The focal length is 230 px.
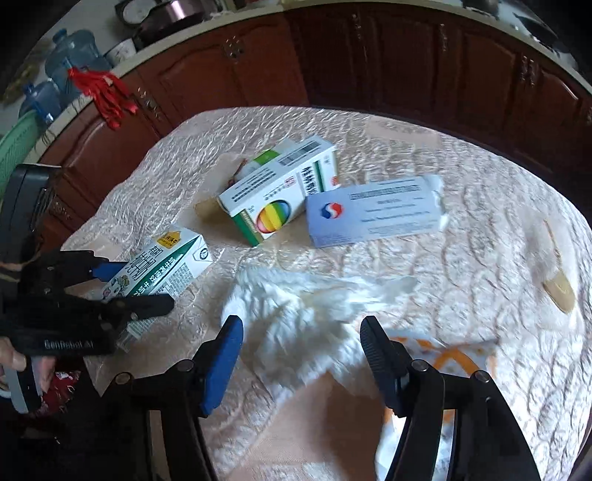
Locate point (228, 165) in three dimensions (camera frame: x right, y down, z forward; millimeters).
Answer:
(-90, -124, 270)

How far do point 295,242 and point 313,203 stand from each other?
1.44 inches

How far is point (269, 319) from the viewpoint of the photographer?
159mm

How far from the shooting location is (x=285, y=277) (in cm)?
17.5

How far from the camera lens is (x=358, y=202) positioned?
0.569ft

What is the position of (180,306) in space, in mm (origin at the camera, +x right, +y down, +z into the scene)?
(-106, 42, 185)

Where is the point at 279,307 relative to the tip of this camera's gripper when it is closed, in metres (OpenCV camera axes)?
(-0.014, -0.003, 0.031)

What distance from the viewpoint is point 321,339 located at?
0.463ft

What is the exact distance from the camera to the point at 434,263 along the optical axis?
154mm

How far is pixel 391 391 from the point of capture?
6.7 centimetres

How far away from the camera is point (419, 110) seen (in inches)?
34.36

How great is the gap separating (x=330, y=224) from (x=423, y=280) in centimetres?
8.3

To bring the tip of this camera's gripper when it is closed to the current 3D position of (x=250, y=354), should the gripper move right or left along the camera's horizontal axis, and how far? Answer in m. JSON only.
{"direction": "left", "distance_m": 0.035}

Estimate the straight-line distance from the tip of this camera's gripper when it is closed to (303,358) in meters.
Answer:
0.030

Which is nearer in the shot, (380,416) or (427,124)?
(380,416)

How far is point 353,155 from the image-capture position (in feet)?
0.748

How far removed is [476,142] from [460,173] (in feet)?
3.705

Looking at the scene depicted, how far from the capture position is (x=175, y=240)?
0.569ft

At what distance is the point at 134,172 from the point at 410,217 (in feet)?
1.626

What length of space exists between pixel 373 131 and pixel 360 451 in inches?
12.70

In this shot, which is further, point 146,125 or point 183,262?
point 146,125

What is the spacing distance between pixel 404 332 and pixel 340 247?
8.2 centimetres

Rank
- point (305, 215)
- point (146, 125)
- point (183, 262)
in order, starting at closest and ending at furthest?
point (183, 262)
point (305, 215)
point (146, 125)

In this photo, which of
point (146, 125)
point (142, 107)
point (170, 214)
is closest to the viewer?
point (170, 214)

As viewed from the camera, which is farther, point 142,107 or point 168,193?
point 142,107

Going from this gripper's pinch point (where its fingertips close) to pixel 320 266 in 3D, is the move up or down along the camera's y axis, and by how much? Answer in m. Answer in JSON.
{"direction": "up", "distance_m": 0.031}

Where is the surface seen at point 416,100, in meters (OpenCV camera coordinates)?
(0.608, -0.817, 0.829)
